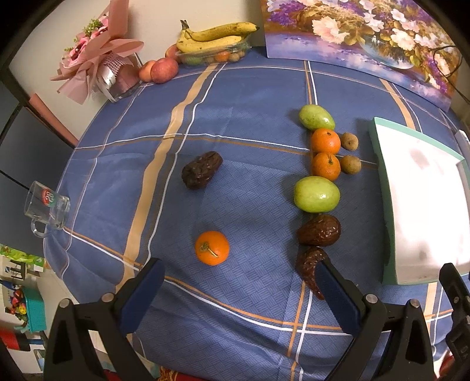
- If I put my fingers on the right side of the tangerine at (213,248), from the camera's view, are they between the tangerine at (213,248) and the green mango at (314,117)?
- yes
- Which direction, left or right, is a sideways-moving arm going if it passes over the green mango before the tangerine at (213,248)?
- left
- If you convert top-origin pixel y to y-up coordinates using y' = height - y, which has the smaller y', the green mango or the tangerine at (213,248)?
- the tangerine
